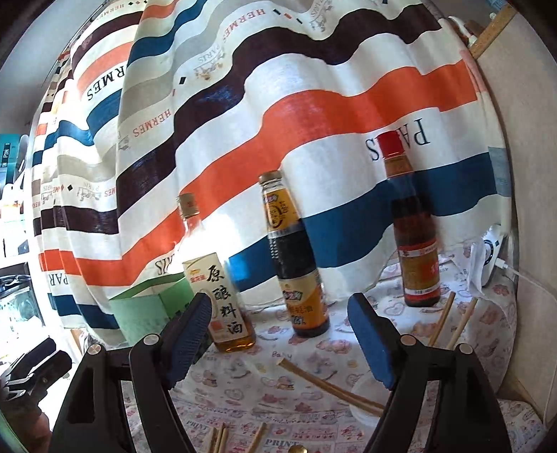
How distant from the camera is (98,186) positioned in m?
0.439

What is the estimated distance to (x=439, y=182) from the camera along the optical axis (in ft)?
0.732

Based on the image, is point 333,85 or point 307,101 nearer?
point 307,101

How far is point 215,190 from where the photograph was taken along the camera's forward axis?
0.328m

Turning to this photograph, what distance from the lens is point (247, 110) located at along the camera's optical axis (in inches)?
11.63

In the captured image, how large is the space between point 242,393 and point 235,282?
0.199 m

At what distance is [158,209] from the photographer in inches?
15.03

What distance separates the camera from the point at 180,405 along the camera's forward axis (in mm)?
325

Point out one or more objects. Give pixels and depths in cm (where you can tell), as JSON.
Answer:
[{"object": "red-capped bottle", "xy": [415, 239], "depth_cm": 25.6}, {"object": "clear round lid", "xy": [364, 416]}]

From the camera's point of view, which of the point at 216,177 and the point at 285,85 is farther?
the point at 216,177

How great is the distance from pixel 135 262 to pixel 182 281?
15.6cm

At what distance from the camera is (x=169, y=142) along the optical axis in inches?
14.45

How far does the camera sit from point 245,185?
1.066 ft

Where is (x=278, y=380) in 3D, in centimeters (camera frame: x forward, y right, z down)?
(27.2, 0.0, 23.3)

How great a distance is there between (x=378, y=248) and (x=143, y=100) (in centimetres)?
49.0

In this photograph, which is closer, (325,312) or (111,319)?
(325,312)

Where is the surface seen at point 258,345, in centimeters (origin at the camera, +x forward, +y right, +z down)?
(30.9, -3.3, 18.8)

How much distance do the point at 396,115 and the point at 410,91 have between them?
44 mm
